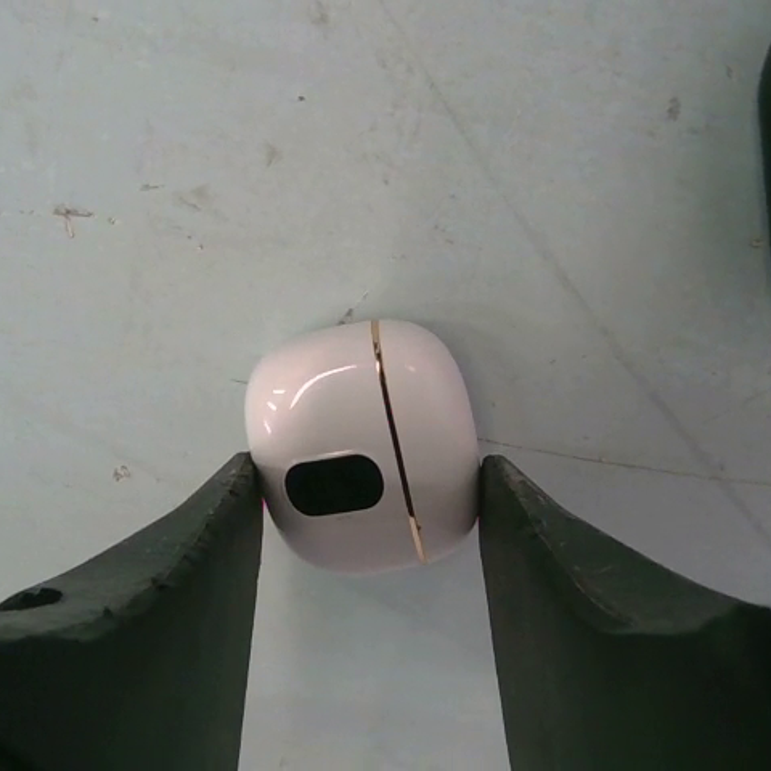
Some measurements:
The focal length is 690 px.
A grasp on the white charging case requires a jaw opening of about 4 cm.
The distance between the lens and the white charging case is 13 cm.
